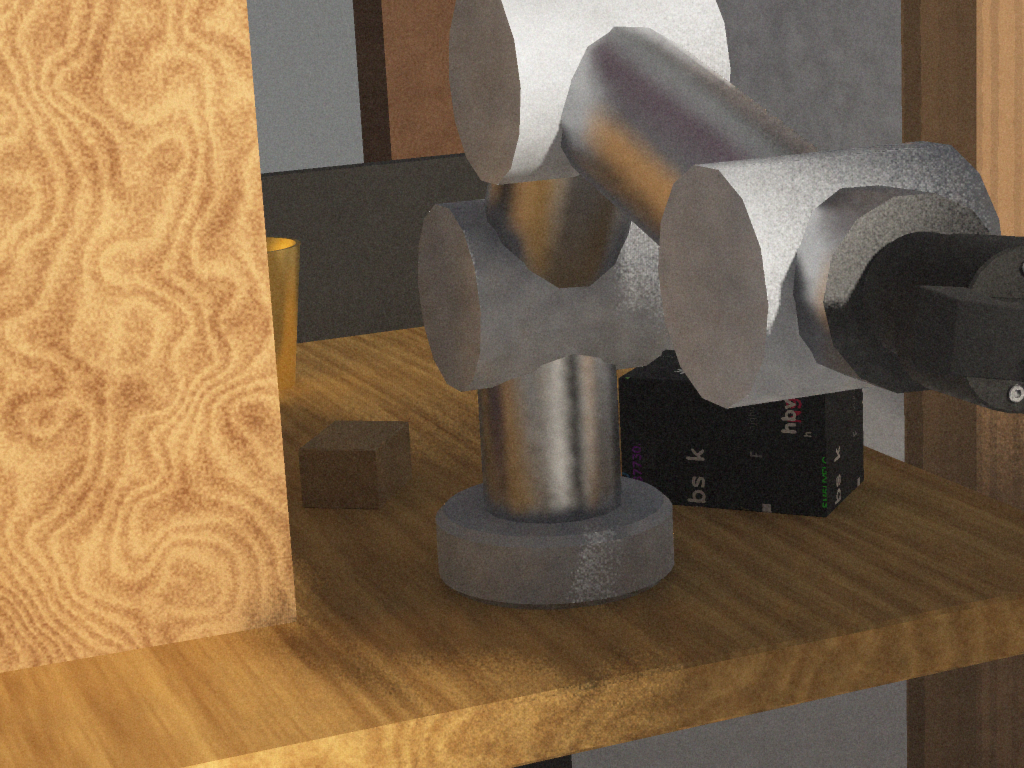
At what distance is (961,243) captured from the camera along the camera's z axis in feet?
1.93

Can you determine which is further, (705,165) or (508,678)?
(508,678)

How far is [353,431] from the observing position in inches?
44.50

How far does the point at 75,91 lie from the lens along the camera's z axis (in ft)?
2.79

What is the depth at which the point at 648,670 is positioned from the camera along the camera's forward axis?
0.85m

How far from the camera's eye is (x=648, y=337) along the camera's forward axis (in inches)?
36.73

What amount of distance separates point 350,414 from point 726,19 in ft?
12.69

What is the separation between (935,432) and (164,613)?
1.29m

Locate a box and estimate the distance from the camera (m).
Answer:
(739, 445), 1.053 m

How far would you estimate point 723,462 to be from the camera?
1.06 m

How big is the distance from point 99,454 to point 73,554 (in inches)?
1.81

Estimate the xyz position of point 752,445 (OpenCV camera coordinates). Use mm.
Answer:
(124, 32, 1050)

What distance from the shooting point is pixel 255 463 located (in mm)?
910

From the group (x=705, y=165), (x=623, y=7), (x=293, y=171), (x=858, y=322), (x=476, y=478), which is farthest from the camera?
(x=293, y=171)

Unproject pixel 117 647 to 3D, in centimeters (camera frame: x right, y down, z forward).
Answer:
(-17.6, 11.7, 90.4)

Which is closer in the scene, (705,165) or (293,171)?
(705,165)

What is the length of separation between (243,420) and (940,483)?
398 millimetres

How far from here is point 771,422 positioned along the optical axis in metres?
1.04
